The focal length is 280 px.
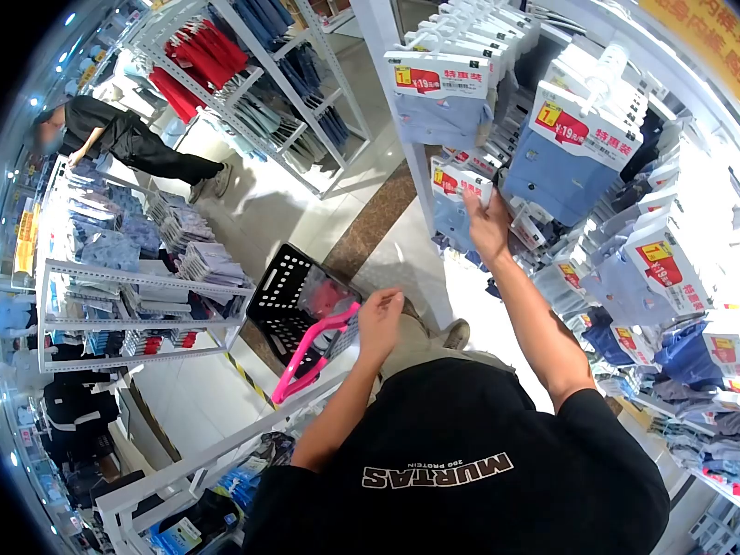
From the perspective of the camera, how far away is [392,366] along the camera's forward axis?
64.7 centimetres

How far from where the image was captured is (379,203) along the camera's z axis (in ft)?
5.554

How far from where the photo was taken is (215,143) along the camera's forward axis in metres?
2.529

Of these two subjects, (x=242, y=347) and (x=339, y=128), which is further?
(x=242, y=347)

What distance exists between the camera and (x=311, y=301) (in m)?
1.514

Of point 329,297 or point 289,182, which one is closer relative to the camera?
point 329,297

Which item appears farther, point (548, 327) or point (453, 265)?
point (453, 265)

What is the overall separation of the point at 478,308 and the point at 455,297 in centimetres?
14.5

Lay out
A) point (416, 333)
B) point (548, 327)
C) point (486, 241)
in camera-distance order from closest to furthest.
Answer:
point (548, 327) → point (486, 241) → point (416, 333)

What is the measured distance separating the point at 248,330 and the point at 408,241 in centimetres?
129.1

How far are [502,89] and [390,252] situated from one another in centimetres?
131.2

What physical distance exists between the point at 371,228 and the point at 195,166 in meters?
2.009

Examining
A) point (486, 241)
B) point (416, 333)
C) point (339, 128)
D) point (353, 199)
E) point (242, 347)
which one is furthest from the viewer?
point (242, 347)

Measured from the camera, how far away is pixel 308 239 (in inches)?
70.49

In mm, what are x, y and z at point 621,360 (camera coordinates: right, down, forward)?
(545, 176, 417)

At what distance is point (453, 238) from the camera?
1.874 ft

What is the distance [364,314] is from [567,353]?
323mm

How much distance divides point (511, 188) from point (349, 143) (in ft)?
5.307

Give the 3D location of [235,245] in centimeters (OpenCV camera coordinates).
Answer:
(-98.8, -24.1, 190.3)

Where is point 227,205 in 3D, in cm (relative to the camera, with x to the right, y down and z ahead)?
(-120.5, -61.2, 210.9)

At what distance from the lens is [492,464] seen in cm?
20.8

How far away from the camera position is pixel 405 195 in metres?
1.635

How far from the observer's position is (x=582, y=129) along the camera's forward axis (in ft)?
0.657
